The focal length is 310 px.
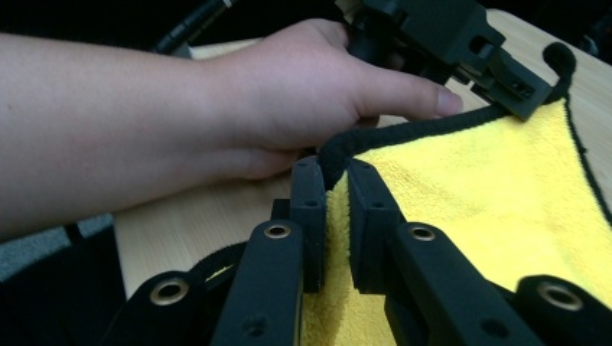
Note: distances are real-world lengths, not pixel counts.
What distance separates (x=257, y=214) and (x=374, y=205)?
138 mm

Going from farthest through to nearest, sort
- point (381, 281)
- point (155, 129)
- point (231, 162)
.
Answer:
1. point (231, 162)
2. point (155, 129)
3. point (381, 281)

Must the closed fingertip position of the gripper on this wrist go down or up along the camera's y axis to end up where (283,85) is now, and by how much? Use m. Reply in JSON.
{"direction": "up", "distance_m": 0.049}

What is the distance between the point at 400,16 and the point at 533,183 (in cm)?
13.4

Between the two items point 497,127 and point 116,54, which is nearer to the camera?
point 116,54

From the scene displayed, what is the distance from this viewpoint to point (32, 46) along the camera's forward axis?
0.142 meters

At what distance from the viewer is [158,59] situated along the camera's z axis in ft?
0.513

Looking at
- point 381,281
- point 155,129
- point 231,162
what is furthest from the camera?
point 231,162

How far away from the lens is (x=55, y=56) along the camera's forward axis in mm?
142

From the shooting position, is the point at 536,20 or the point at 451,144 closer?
the point at 451,144

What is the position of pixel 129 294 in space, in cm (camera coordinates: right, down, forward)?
(-9.4, 6.5, 16.6)

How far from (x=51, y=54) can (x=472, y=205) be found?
0.231m

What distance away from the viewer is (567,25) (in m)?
1.169

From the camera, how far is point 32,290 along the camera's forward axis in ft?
0.676

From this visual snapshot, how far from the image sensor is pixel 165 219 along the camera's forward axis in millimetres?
196

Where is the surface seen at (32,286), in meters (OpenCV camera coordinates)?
(-0.183, 0.076, 0.209)

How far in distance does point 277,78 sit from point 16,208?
0.452 ft

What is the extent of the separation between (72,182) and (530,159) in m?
0.256

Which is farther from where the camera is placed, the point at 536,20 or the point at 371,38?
the point at 536,20

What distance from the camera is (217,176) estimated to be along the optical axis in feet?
0.594

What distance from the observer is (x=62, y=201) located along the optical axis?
0.509ft

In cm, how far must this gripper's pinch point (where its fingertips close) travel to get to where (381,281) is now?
4.1

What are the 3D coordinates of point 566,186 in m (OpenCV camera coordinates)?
(0.162, 0.009, 0.193)

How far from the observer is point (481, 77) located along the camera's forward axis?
178 mm

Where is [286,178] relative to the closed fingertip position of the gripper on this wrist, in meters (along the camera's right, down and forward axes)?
(-0.023, -0.003, 0.116)

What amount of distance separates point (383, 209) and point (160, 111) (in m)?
0.121

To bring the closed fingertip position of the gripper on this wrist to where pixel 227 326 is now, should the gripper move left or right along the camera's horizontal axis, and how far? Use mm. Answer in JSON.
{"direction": "left", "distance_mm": 20}
